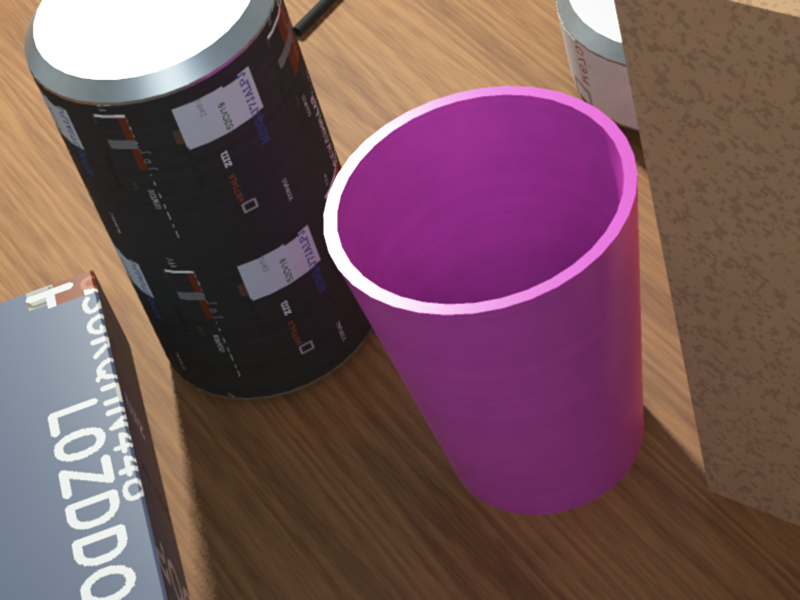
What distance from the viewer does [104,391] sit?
53.9 centimetres

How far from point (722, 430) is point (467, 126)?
0.321 ft

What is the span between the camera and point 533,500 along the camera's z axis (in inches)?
20.28

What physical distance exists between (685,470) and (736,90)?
15.1 centimetres

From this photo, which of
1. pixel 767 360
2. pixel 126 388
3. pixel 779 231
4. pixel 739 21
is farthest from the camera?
pixel 126 388

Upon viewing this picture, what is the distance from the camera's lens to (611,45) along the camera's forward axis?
23.09 inches

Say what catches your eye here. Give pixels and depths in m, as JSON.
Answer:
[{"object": "cup", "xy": [497, 232], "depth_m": 0.523}]

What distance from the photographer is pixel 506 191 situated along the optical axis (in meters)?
0.515

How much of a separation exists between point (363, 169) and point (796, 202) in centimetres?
12.2

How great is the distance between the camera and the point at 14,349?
557mm

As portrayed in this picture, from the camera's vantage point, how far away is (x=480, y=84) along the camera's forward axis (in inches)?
25.21

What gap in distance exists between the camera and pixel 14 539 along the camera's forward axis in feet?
1.676

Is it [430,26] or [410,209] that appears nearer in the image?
[410,209]

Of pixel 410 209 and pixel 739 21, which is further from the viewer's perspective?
pixel 410 209

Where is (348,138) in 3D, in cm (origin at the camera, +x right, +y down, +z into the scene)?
(-1.6, -5.1, 63.7)

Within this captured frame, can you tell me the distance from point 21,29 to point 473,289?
0.259 meters

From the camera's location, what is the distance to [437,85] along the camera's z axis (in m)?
0.645

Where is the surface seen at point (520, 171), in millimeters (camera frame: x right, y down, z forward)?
(31, -33, 510)
